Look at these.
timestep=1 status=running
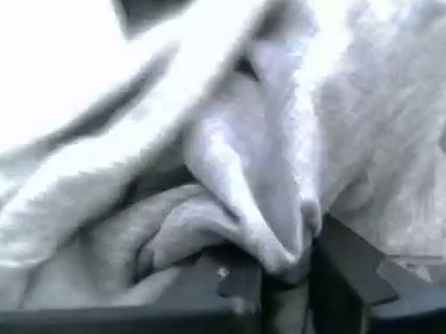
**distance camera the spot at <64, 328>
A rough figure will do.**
Approximately 0.04 m

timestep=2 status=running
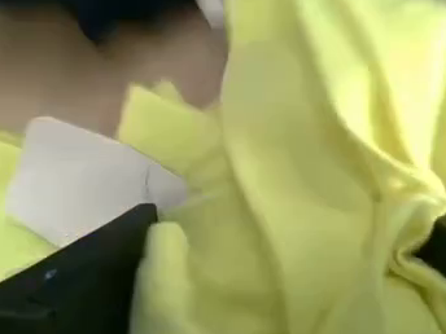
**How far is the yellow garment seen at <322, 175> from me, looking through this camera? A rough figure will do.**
Approximately 0.09 m

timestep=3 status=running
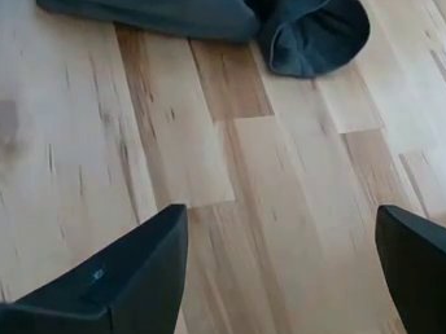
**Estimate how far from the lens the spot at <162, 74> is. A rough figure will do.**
Approximately 0.26 m

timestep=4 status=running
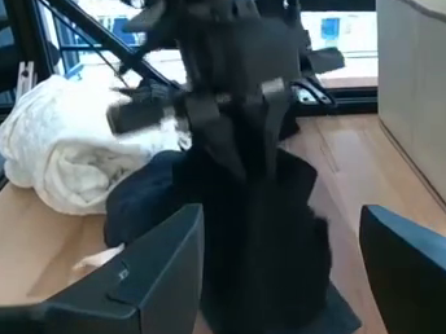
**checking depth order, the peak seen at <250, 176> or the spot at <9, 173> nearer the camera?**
The peak seen at <250, 176>

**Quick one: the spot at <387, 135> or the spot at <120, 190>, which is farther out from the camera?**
The spot at <387, 135>

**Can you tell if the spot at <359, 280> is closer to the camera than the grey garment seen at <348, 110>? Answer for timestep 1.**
Yes

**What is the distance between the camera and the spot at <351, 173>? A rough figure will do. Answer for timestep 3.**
Approximately 0.27 m

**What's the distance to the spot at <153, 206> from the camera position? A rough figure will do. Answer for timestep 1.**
Approximately 0.10 m

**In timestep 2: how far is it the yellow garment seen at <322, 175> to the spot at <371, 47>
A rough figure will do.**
Approximately 0.03 m

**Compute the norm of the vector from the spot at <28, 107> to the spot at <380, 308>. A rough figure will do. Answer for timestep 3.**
Approximately 0.22 m

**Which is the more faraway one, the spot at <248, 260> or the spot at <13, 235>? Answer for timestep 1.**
The spot at <13, 235>

